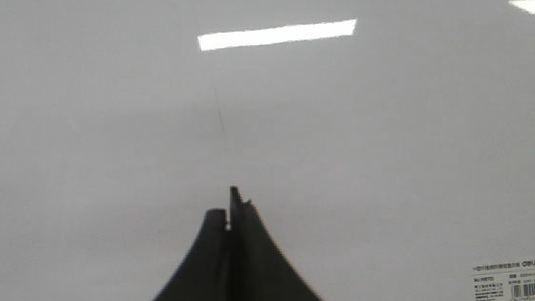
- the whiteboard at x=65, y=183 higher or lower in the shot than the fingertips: higher
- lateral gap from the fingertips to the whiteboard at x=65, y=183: 111 mm to the left
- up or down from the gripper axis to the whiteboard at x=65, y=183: down
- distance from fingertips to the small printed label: 276 mm
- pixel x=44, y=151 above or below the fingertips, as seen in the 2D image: above
